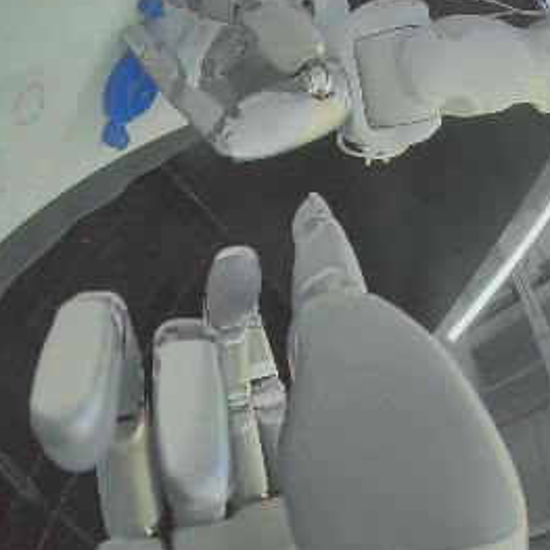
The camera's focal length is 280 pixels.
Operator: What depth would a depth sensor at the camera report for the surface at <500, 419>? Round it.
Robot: About 1.8 meters from the camera.
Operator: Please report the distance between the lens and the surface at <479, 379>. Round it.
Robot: Depth: 2.2 meters.
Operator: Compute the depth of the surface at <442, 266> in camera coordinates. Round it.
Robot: About 1.0 meters.
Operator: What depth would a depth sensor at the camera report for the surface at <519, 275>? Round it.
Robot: The camera is 2.1 meters from the surface at <519, 275>.
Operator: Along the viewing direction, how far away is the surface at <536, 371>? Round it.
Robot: I'd say 1.7 meters.
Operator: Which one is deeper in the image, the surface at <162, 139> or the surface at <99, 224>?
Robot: The surface at <99, 224> is further.
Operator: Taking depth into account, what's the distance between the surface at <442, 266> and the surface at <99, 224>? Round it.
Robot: About 1.1 meters apart.
